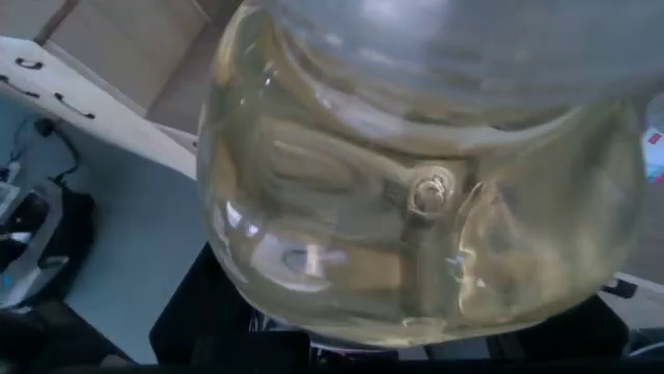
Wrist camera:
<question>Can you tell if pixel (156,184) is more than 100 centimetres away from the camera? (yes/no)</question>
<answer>yes</answer>
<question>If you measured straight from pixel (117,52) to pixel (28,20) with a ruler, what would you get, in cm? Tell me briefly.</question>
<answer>15.0 centimetres or so.</answer>
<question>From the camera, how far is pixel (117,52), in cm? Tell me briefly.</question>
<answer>Roughly 74.1 centimetres.</answer>
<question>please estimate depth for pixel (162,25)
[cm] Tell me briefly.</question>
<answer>About 79.5 centimetres from the camera.</answer>
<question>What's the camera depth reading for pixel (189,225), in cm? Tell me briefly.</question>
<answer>About 153.5 centimetres.</answer>
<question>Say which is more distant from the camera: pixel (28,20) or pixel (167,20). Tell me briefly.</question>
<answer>Pixel (167,20).</answer>
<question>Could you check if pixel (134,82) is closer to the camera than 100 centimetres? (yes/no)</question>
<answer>yes</answer>
